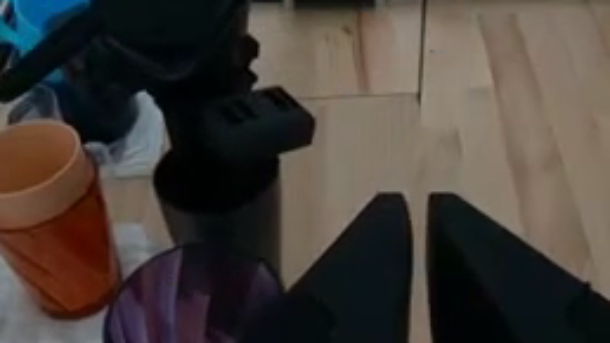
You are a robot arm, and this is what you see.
the spot at (466,166) depth from viewpoint (centimetres) = 71.4
proximity winner the spot at (284,119) vs the spot at (554,117) = spot at (284,119)
the spot at (580,126) depth (centimetres) = 74.0
